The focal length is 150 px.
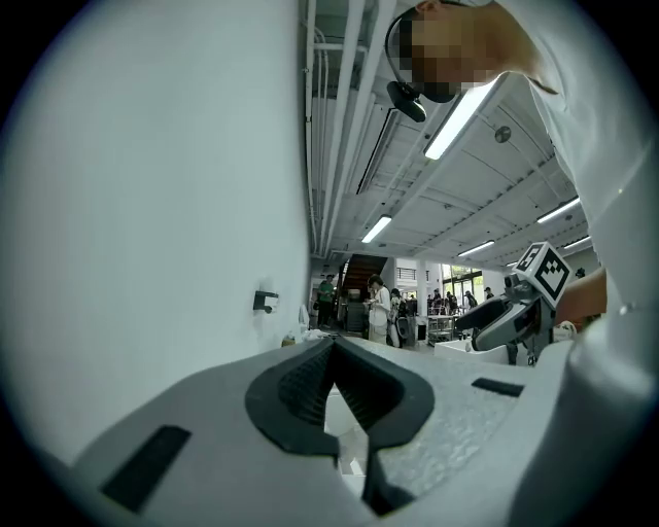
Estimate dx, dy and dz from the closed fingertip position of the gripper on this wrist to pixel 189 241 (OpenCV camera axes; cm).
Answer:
(-35.1, -10.6, 19.2)

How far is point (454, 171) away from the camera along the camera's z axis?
5.647ft

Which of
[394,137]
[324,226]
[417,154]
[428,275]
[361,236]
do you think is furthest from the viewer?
[428,275]

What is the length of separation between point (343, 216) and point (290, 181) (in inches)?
87.09

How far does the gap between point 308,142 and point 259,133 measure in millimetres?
918

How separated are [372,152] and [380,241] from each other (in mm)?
2995

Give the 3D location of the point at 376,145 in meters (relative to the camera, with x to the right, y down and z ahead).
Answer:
(0.479, -1.234, 1.374)

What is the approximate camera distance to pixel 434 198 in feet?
7.82

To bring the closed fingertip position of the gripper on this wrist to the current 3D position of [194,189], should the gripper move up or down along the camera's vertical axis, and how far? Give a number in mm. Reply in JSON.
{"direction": "up", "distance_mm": 231}

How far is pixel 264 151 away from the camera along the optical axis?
62.8cm

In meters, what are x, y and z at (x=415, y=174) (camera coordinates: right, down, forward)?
(1.260, -1.317, 1.965)

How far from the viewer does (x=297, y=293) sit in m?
2.60

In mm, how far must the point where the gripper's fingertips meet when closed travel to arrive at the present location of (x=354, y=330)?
4577

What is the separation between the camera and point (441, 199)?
2368 millimetres

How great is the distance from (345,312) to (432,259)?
3.37m

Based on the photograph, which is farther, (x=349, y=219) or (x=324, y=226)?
(x=349, y=219)

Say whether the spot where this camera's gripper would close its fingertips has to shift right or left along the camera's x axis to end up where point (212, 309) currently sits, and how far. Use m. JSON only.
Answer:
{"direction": "left", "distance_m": 0.378}

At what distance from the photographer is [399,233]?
385.3 cm

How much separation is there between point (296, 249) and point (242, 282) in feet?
4.62

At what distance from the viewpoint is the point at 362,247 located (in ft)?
15.08

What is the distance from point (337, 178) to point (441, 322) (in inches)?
205.02

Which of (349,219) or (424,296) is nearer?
(349,219)

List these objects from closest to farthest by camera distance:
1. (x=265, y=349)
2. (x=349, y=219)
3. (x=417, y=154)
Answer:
(x=265, y=349), (x=417, y=154), (x=349, y=219)

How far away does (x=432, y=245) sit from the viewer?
3943 millimetres

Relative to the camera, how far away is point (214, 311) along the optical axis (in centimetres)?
41.9

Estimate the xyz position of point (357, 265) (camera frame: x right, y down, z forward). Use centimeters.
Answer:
(88.1, 7.3, 499.4)

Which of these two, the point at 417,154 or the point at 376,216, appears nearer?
the point at 417,154
